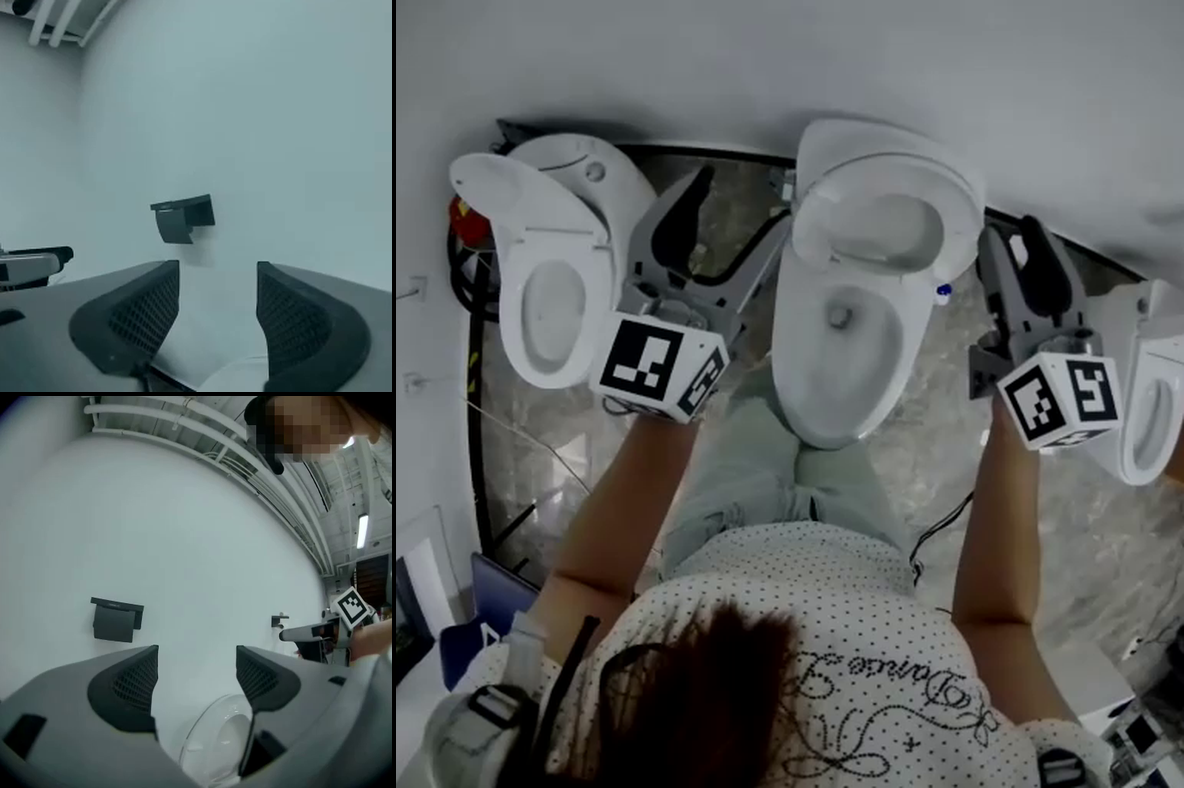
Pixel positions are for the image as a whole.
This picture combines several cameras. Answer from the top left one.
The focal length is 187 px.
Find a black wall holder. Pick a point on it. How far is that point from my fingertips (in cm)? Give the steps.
Where the fingertips would meet: pixel (204, 258), depth ≈ 10.7 cm
Black wall holder: pixel (183, 216), depth ≈ 50.8 cm
Forward = object depth − fingertip depth = 50.8 − 10.7 = 40.1 cm
Right of the fingertips ≈ -8.2 cm
Down from the fingertips ≈ 7.3 cm
Distance = √(forward² + right² + down²) = √(40.1² + (-8.2)² + 7.3²) = 41.6 cm
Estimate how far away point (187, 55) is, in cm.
64.4
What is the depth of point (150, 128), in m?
0.752
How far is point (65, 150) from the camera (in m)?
1.199
